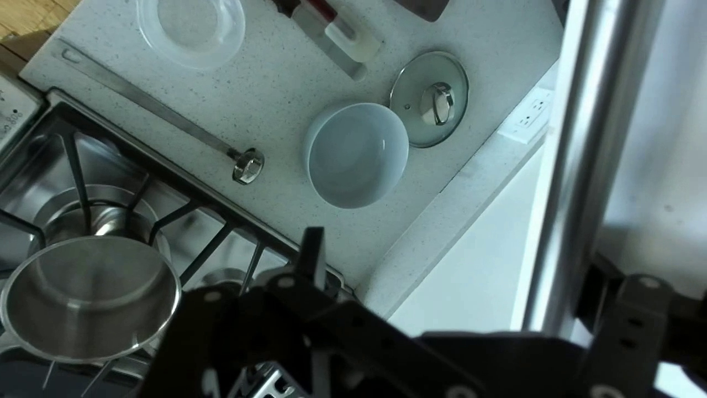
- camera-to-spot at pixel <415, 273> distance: 0.780 metres.
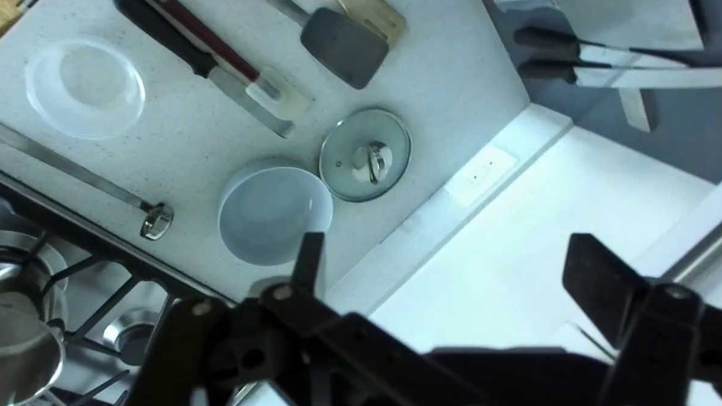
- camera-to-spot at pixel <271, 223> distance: 0.749 metres.
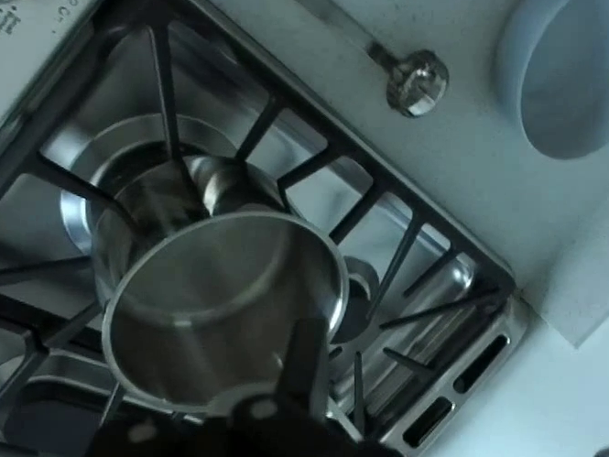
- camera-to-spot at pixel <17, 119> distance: 0.461 metres.
